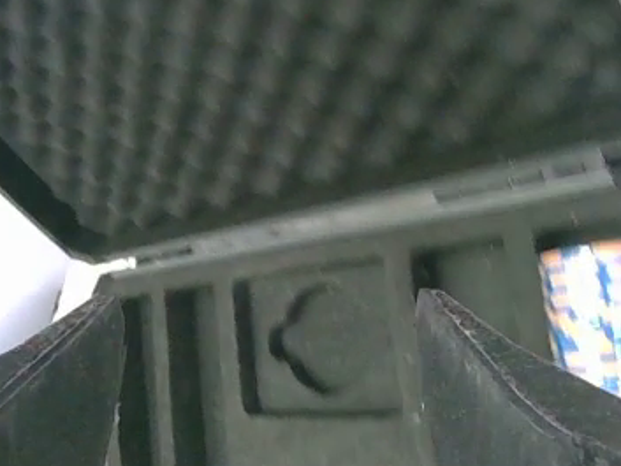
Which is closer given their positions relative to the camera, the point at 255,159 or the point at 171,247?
the point at 255,159

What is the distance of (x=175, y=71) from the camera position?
0.987 ft

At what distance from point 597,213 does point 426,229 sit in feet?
0.217

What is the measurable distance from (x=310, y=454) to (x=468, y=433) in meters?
0.222

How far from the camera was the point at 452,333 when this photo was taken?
11.4cm

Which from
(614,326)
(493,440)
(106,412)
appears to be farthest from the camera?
(614,326)

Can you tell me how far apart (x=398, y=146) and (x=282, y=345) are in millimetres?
122

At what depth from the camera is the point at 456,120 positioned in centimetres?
26.7

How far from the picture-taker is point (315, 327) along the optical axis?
1.108ft

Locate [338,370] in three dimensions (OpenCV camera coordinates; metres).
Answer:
(0.013, 0.064, 0.326)

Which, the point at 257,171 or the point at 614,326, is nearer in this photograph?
the point at 614,326

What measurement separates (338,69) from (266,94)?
3.7 cm

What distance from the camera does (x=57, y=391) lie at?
0.106 m

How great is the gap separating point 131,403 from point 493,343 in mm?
331

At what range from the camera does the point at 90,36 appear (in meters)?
0.301

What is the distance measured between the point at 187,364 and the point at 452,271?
168 mm

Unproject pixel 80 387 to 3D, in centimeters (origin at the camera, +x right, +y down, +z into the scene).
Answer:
(-3.9, 2.6, 11.6)

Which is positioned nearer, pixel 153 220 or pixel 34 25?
pixel 34 25

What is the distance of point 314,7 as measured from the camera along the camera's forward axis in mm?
254

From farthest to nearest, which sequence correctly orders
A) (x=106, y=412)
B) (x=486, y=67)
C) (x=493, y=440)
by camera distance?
(x=486, y=67) → (x=106, y=412) → (x=493, y=440)

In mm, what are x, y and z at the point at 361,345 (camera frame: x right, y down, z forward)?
(23, 51, 318)

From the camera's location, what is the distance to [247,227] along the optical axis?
1.116 feet

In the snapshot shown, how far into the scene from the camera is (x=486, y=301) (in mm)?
278
